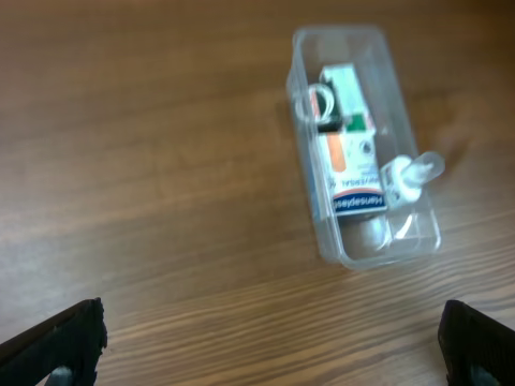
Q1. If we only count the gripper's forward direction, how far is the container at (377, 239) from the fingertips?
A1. about 34.8 cm

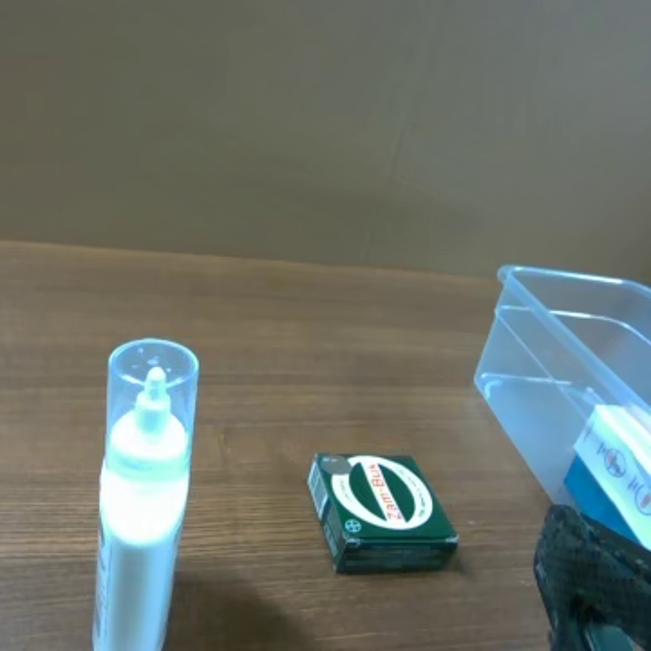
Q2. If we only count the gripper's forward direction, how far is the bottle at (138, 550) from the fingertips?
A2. about 6.2 cm

